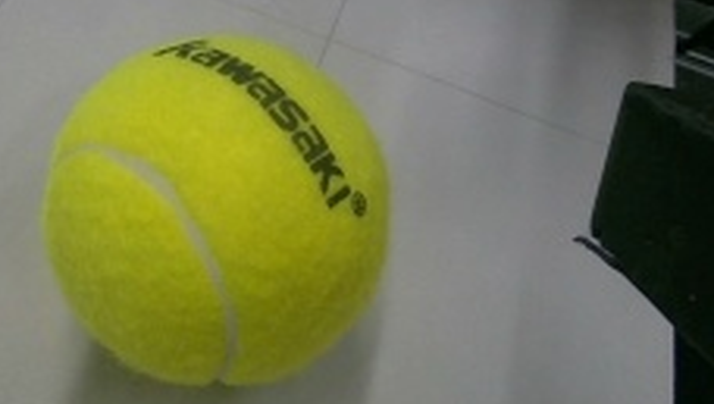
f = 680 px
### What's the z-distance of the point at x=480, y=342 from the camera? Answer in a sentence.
The distance between the lens and the point at x=480, y=342 is 172 millimetres.

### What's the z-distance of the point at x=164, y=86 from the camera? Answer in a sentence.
The distance between the lens and the point at x=164, y=86 is 108 millimetres.

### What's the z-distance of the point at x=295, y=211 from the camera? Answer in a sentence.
The distance between the lens and the point at x=295, y=211 is 107 millimetres.

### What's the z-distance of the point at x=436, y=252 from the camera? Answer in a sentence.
The distance between the lens and the point at x=436, y=252 is 182 millimetres.

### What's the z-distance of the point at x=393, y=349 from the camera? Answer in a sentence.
The distance between the lens and the point at x=393, y=349 is 165 millimetres.

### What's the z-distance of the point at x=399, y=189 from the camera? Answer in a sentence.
The distance between the lens and the point at x=399, y=189 is 188 millimetres.

